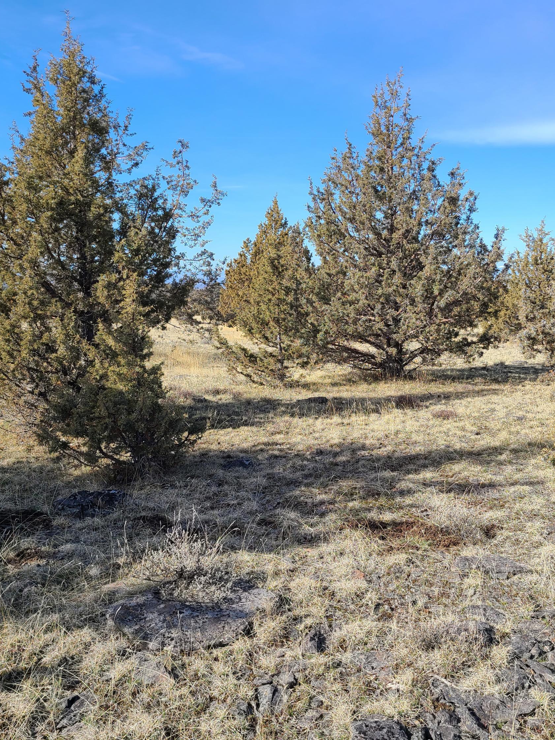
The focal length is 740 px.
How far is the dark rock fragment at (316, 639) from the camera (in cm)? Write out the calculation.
Opposite edges: (314, 627), (314, 653)
Real size ≈ 11.6 cm
Apparent size = 653 − 627 = 26 px
Depth = focal length × real size ÷ apparent size = 740 × 11.6 ÷ 26 = 330.2 cm
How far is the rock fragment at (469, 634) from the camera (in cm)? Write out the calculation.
Opposite edges: (446, 627), (495, 636)
Real size ≈ 23.0 cm
Apparent size = √((495 − 446)² + (636 − 627)²) = 50 px
Depth = focal length × real size ÷ apparent size = 740 × 23.0 ÷ 50 = 340.4 cm
